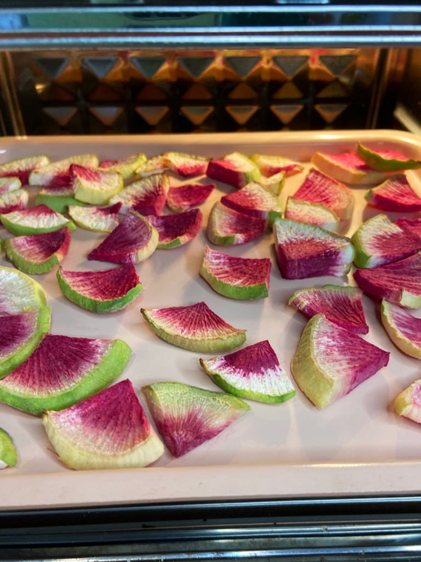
Q1. Can you estimate how wide the watermelon radish slice at (104, 431) actually is? I need it in inches. Return JSON.
A1. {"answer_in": 1.9}

Q2. I'd like the distance from the camera to the watermelon radish slice at (104, 431). I need it in inches. Return JSON.
A2. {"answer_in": 12.8}

